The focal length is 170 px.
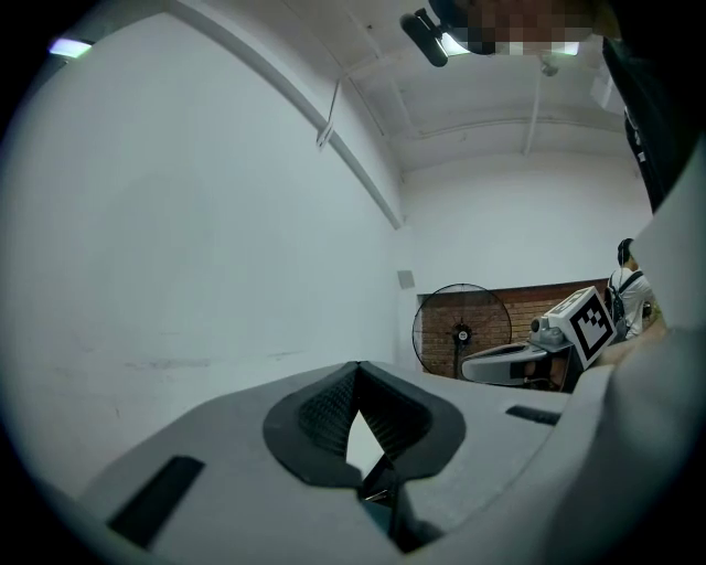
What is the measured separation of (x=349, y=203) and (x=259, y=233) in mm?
634

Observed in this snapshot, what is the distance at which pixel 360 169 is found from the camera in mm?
1015

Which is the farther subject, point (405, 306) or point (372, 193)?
point (405, 306)

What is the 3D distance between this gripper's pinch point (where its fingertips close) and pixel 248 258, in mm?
462

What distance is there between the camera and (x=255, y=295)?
443 mm

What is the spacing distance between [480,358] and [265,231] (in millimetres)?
590

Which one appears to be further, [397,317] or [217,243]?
[397,317]

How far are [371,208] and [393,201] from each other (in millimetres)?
489

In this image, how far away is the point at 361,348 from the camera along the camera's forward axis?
36.99 inches

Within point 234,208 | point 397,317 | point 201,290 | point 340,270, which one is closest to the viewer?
point 201,290

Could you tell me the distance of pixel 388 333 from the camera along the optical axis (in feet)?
4.428

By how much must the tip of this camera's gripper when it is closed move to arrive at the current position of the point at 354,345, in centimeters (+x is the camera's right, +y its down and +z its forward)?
(-0.7, 29.9, 76.8)

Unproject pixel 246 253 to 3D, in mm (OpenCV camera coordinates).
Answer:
(-307, -81, 424)

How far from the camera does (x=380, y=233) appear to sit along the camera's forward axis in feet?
4.432

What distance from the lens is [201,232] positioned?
0.315 metres

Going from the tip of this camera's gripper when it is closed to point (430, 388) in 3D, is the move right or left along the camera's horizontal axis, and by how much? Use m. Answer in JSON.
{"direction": "right", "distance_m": 0.027}

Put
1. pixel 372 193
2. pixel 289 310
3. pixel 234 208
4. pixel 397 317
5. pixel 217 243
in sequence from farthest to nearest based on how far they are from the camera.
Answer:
pixel 397 317 → pixel 372 193 → pixel 289 310 → pixel 234 208 → pixel 217 243

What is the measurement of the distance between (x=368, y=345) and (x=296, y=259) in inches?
28.56

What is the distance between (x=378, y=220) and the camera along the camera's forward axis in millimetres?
1346

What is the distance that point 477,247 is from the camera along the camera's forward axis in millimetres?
1465

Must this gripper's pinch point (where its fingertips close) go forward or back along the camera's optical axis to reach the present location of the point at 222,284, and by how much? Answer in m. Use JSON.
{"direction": "forward", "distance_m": 0.252}

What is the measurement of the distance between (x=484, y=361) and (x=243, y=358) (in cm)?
52.4

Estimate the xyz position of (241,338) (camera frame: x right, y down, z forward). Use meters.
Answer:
(-0.308, 0.154, 0.391)

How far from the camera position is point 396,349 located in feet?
4.923

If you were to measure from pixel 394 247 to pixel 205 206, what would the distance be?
156.8 centimetres

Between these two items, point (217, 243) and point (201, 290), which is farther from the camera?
point (217, 243)

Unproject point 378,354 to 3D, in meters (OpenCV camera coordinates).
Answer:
(0.178, 0.531, 1.147)
